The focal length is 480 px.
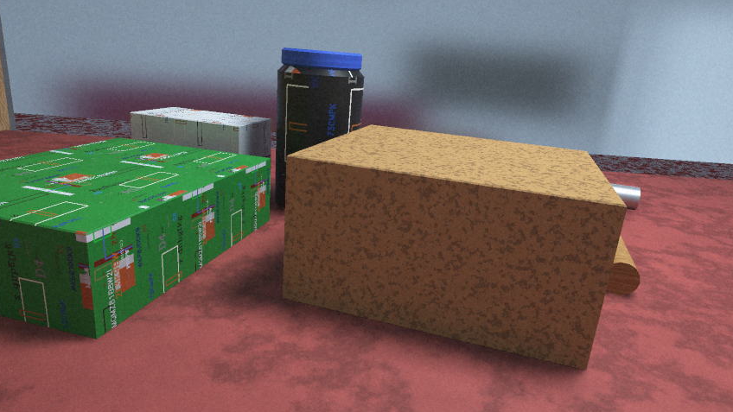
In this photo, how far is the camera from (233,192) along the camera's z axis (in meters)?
0.359

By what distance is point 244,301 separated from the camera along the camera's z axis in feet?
0.959

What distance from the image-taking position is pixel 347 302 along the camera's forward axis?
285mm

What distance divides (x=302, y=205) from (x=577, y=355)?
0.169m

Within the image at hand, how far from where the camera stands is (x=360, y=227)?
27.0 centimetres

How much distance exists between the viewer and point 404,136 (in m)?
0.367

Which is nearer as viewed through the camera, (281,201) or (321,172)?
(321,172)

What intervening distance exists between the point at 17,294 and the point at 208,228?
114 millimetres

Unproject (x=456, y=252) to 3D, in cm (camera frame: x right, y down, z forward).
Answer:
(4.8, 2.5, 25.6)

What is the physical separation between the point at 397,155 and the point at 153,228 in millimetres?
150

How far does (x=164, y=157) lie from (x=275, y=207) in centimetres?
11.8

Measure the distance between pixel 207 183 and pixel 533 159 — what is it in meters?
0.220

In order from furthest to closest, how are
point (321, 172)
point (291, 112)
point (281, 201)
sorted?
point (281, 201)
point (291, 112)
point (321, 172)

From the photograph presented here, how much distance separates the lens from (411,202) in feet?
0.840

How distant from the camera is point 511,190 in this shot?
0.782 feet

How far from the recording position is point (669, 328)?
0.301 meters

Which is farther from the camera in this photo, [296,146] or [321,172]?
[296,146]

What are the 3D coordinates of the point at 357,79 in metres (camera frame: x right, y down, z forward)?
(-0.008, -0.112, 0.424)

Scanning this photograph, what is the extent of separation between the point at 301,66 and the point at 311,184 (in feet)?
0.579

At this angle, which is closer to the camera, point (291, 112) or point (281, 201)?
point (291, 112)

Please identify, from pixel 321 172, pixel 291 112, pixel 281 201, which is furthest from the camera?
pixel 281 201

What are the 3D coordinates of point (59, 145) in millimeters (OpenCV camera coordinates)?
(-416, -82, 648)

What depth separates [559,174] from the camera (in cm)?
28.0
